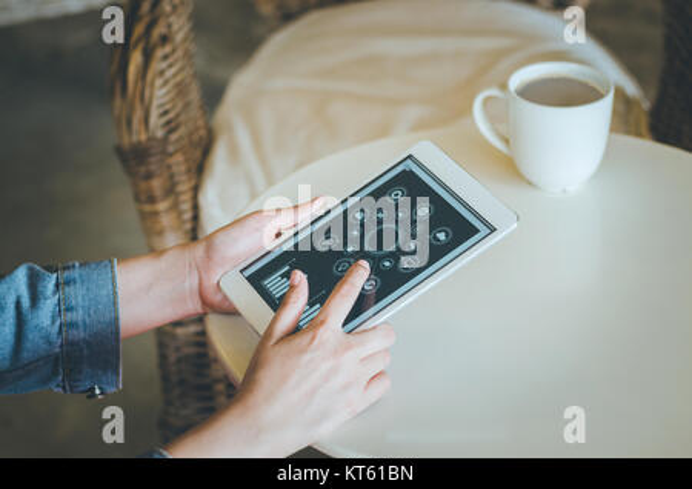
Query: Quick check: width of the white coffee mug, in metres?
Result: It measures about 0.094 metres.
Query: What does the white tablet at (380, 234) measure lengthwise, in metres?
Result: About 0.197 metres.
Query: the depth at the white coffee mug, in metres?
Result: 0.788 metres, roughly.
